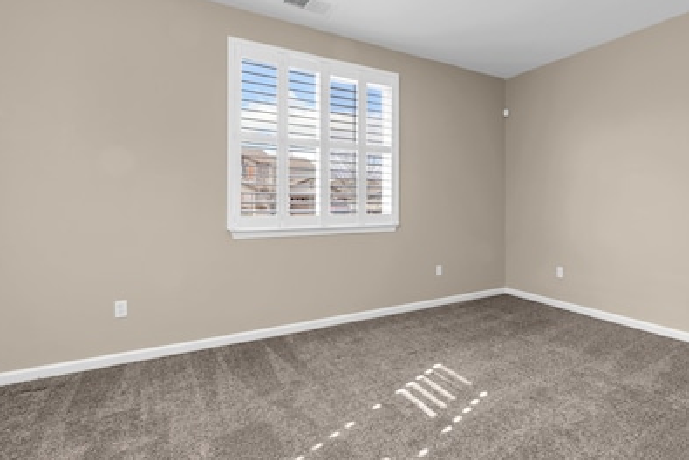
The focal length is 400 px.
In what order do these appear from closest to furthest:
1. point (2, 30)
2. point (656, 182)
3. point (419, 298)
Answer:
point (2, 30)
point (656, 182)
point (419, 298)

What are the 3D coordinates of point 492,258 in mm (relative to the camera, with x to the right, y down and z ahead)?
(1848, 335, 4772)

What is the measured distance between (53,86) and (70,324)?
62.3 inches

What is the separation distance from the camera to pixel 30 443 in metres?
2.21

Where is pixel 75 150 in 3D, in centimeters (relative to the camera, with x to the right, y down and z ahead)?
(-177, -55, 293)

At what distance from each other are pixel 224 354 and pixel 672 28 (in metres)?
4.54

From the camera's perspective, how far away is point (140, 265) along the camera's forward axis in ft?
10.4

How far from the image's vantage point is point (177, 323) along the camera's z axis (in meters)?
3.28

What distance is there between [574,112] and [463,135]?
3.91ft

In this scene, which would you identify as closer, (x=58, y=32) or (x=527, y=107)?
(x=58, y=32)

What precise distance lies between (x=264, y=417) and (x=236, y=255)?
4.78 feet

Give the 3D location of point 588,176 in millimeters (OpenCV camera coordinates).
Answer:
(2525, -553, 3819)

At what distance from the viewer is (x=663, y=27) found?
307 centimetres

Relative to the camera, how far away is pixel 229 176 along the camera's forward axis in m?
3.36

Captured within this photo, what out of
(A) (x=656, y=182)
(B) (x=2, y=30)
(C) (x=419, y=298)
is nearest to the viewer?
(B) (x=2, y=30)

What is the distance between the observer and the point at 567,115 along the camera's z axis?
397 centimetres

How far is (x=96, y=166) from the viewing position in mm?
2986

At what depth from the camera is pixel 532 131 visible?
4374 mm

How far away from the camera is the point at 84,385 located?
2.81m

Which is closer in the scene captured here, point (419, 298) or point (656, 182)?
point (656, 182)

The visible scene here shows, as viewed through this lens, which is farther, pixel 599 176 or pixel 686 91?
pixel 599 176

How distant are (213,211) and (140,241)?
535 millimetres

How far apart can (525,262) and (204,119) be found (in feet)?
12.2
